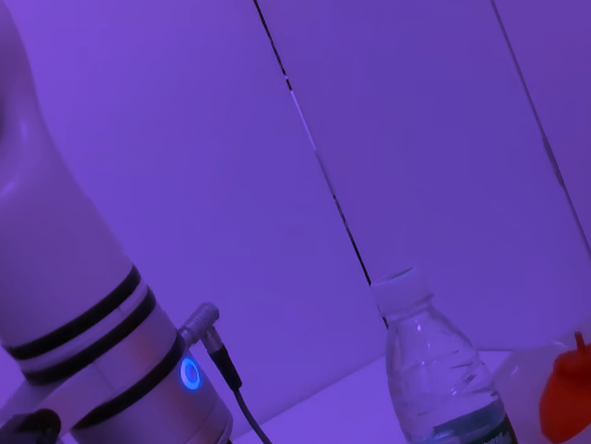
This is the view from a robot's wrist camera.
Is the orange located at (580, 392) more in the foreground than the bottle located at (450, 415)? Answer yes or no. No
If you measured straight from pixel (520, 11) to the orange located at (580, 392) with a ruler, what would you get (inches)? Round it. They're about 13 in apart.
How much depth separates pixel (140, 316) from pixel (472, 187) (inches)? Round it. Close to 16 in.
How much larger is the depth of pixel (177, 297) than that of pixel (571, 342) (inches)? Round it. That's about 13 in.
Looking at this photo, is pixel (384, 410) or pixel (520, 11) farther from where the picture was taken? Looks like pixel (384, 410).
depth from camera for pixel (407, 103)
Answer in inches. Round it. I'd estimate 31 in.
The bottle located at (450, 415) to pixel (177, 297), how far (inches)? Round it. Just about 22 in.
